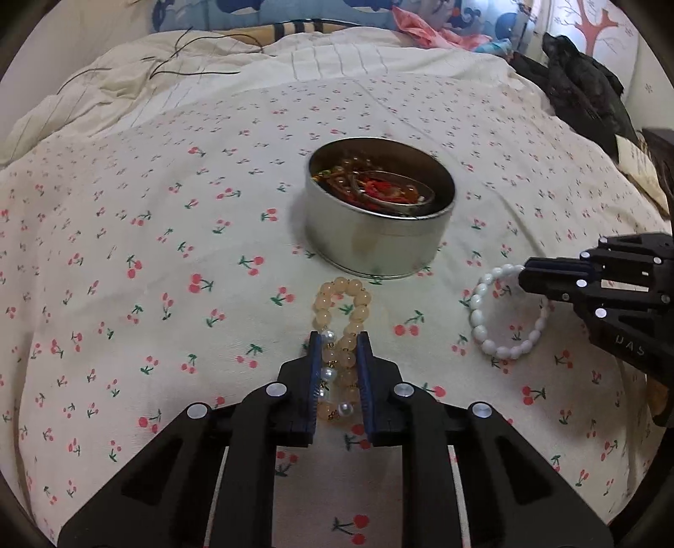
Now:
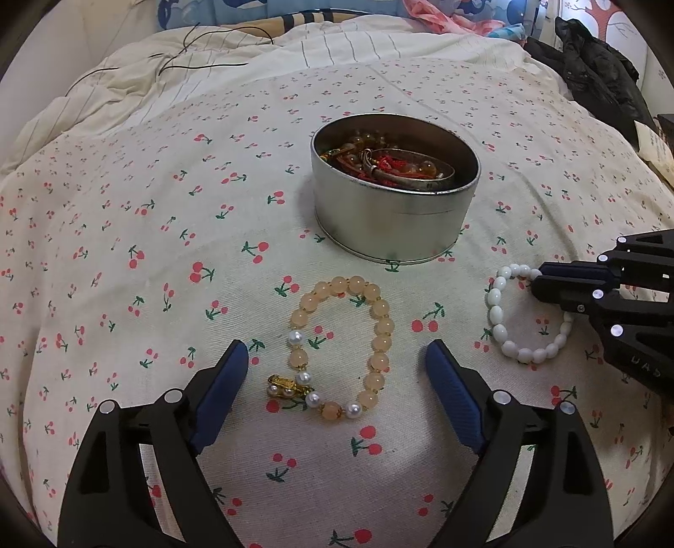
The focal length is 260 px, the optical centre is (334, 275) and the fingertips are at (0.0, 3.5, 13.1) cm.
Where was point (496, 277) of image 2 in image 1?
[476, 285]
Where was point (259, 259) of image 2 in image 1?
[255, 272]
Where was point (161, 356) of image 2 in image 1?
[161, 363]
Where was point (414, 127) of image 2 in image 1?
[398, 151]
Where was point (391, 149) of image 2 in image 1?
[377, 171]
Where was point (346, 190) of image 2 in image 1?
[335, 211]
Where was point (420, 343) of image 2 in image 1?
[402, 346]
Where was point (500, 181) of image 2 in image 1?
[476, 200]
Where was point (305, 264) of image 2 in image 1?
[298, 277]
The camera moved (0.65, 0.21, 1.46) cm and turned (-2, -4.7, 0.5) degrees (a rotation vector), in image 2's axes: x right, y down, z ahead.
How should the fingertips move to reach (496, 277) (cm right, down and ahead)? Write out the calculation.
Same point in image 1: (476, 285)
Lens distortion: too large to triangulate
Depth by eye ≈ 13.0 cm
Right of the camera ≈ 9.4 cm
Down from the camera ≈ 0.1 cm
From the fingertips = (right, down, depth) - fingertips = (9.4, 0.1, 13.0) - (0.0, 3.5, 13.1) = (9.4, -3.4, -0.1) cm
Between the fingers? no
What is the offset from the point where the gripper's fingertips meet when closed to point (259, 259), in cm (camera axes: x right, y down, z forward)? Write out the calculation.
Same point in image 1: (255, 272)
Lens distortion: small
With the camera's turn undone = (255, 272) rotated by (2, 4.7, -0.5) degrees = (278, 264)
Shift in x = 278 - 259 = 19 px
Pixels from centre = 278 - 334 = -56 px
Depth = (focal length * move right - pixels from centre * move ahead) / shift = (260 * 0.65 - (-56) * 1.46) / 19 = (169 - (-81.76)) / 19 = 250.76 / 19 = 13.2 cm
Right of the camera = (x - centre x) * depth / focal length = (259 - 334) * 13.2 / 260 = -3.8 cm
Down from the camera = (y - centre y) * depth / focal length = (259 - 275) * 13.2 / 260 = -0.8 cm
From the fingertips = (right, down, depth) - fingertips = (-3.8, -0.8, 13.2) - (0.0, 3.5, 13.1) = (-3.8, -4.3, 0.1) cm
Between the fingers? no
